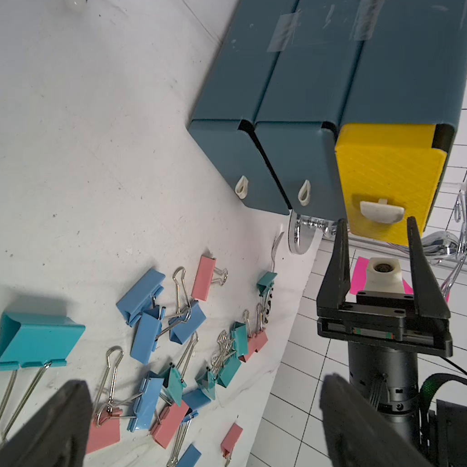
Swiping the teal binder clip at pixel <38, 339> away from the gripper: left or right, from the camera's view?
left
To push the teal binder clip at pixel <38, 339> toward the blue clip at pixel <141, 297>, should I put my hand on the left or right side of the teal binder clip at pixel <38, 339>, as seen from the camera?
left
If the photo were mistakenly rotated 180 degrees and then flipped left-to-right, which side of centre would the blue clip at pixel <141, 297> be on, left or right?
left
